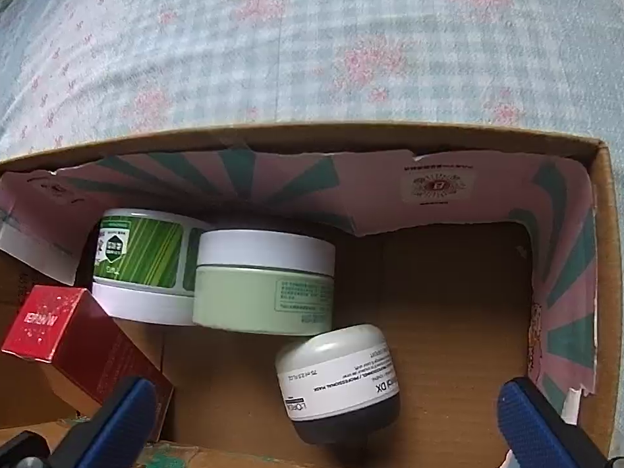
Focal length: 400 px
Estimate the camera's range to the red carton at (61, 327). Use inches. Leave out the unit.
5.9
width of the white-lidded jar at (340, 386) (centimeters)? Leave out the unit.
5.2
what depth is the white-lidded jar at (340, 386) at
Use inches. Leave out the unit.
6.5
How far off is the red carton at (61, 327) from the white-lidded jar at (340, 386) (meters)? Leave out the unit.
0.126
